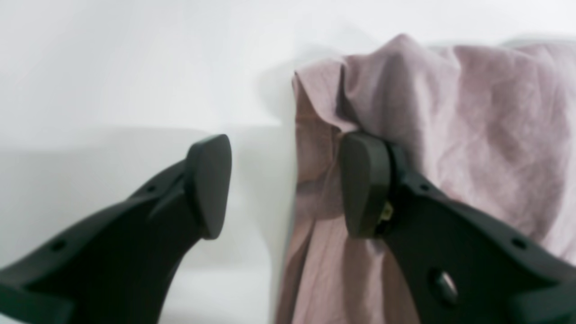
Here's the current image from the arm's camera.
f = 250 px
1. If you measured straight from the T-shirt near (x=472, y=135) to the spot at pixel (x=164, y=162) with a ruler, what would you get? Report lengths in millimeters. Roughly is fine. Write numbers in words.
one hundred fifty-five millimetres
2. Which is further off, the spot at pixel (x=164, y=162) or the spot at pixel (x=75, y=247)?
the spot at pixel (x=164, y=162)
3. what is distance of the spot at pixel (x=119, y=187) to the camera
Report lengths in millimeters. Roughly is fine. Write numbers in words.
one hundred thirty-three millimetres
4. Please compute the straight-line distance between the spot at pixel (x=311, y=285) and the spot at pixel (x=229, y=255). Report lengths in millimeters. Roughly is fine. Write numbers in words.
forty-nine millimetres
